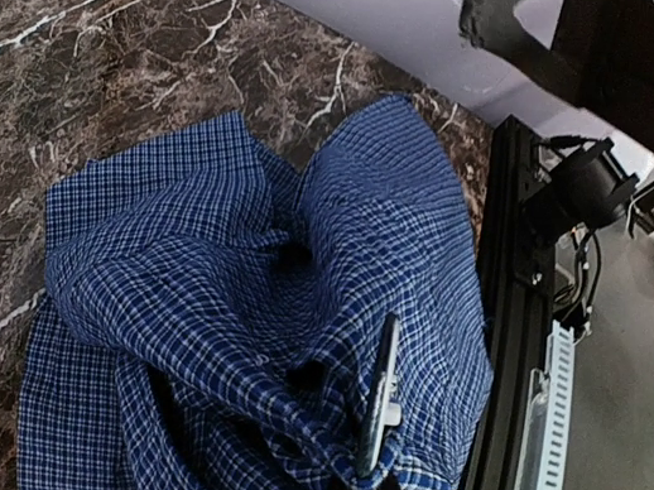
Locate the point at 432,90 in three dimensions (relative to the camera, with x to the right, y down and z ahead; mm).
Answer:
(145, -216, 567)

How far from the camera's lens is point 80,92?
13.83 inches

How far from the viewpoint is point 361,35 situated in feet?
1.90

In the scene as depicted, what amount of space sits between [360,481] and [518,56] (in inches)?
4.34

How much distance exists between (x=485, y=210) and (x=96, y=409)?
17.61 inches

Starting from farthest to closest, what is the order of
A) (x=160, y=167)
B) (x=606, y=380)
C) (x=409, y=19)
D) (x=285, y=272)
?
(x=409, y=19), (x=606, y=380), (x=160, y=167), (x=285, y=272)

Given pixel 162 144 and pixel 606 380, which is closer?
pixel 162 144

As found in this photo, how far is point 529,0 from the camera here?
47.1 cm

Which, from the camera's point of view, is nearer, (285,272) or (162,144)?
(285,272)

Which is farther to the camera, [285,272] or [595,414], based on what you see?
[595,414]

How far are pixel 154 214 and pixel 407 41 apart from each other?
46.8cm

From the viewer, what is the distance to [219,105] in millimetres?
406

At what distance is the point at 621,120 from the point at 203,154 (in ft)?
1.00

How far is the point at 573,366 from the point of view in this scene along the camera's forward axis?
0.43m

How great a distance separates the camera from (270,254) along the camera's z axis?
301mm

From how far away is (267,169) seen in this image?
36.5cm

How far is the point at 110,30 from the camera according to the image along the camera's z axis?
400mm

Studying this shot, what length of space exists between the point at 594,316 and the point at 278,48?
0.52 metres

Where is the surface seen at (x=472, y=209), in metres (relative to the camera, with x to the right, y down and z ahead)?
(0.168, -0.042, 0.480)

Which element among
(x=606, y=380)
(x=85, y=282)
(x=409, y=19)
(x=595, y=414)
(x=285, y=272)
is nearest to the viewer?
(x=85, y=282)

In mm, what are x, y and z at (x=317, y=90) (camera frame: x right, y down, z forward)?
(-11, -175, 471)

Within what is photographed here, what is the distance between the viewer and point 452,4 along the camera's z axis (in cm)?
51.5

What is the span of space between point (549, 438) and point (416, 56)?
53.0 cm
